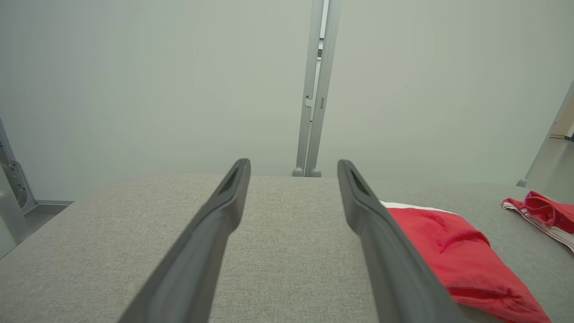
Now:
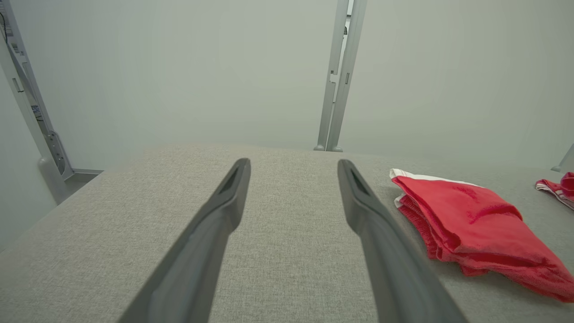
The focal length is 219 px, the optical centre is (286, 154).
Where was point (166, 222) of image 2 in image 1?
[127, 269]
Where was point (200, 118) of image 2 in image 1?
[175, 144]
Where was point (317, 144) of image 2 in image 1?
[296, 167]
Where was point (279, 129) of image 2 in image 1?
[256, 153]
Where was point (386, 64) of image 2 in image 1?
[357, 89]
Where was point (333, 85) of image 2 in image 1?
[309, 109]
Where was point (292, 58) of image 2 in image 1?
[267, 84]
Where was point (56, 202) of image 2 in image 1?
[15, 239]
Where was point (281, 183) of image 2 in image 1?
[254, 217]
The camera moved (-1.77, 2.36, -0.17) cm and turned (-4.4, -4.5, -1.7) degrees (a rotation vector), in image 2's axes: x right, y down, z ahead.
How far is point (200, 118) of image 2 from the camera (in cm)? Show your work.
Same point in image 1: (175, 144)
Lens distortion: small
With the camera's turn undone = (175, 144) rotated by (4.4, 4.5, 1.7) degrees = (196, 125)
Disparity in y = 125 - 118 = 7 px, too small to triangulate
Depth by eye ~ 77.0 cm
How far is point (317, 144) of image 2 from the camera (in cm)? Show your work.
Same point in image 1: (296, 167)
Lens distortion: small
With the camera's turn undone = (296, 167) rotated by (4.4, 4.5, 1.7) degrees = (313, 151)
Disparity in y = 151 - 144 = 7 px, too small to triangulate
Depth by eye ~ 81.4 cm
